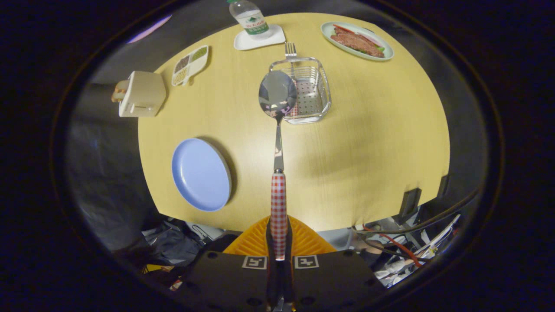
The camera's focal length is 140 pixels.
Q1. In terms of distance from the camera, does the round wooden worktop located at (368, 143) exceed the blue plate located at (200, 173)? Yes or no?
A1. No

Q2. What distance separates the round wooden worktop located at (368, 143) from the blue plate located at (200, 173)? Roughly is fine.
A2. 37 cm

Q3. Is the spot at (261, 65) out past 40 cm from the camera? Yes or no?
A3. No

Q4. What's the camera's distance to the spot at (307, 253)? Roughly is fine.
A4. 7 cm

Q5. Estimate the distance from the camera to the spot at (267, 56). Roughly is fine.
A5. 23 cm

